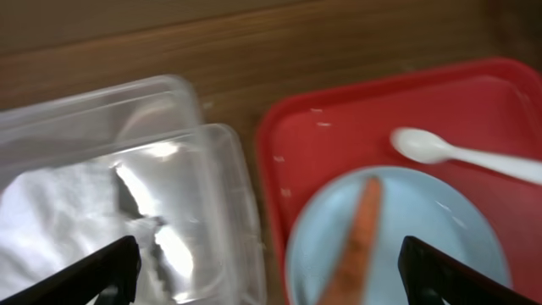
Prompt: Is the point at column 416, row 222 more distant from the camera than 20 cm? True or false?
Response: true

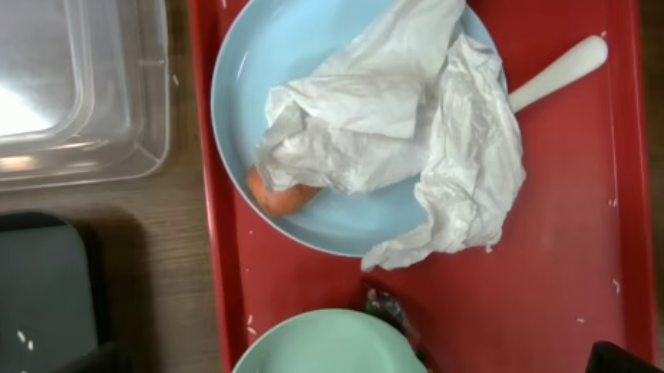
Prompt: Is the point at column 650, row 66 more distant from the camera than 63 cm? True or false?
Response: false

